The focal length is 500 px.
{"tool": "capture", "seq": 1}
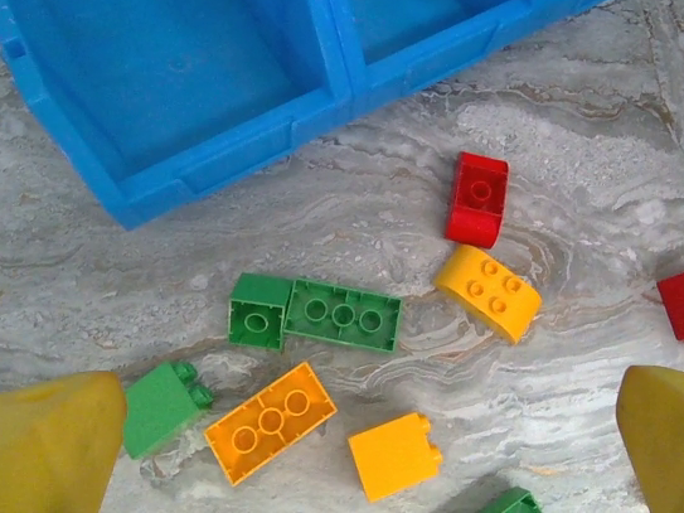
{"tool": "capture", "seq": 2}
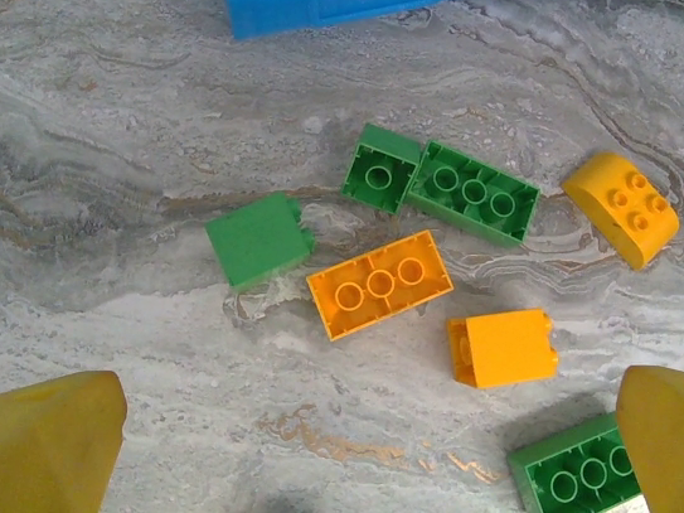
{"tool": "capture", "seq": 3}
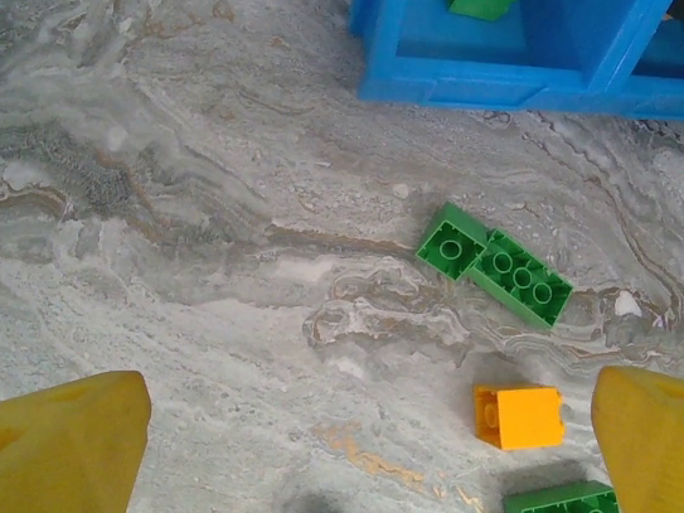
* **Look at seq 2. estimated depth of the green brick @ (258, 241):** 22.2 cm
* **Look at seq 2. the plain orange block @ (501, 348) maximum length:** 5.0 cm
